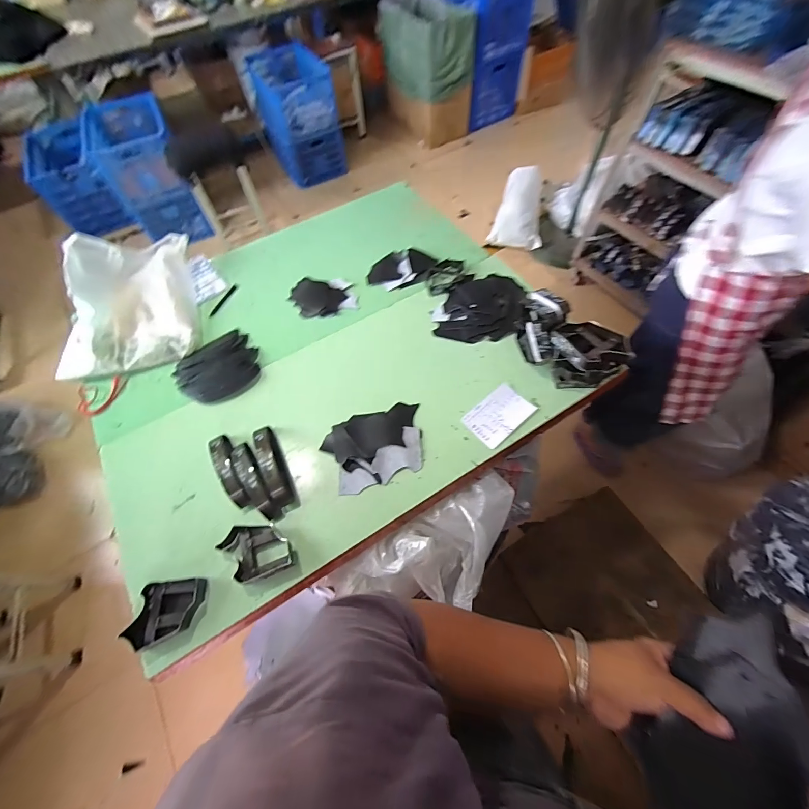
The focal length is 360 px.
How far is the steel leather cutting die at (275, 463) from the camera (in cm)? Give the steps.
Opposite edges: (258, 429), (289, 509)
Real size ≈ 18.8 cm
Apparent size = √((289 − 258)² + (509 − 429)²) = 86 px
Distance = focal length × real size ÷ apparent size = 360 × 18.8 ÷ 86 = 78.7 cm
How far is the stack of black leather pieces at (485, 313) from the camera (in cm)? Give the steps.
Opposite edges: (434, 313), (523, 313)
Real size ≈ 24.9 cm
Apparent size = 523 − 434 = 89 px
Distance = focal length × real size ÷ apparent size = 360 × 24.9 ÷ 89 = 100.7 cm
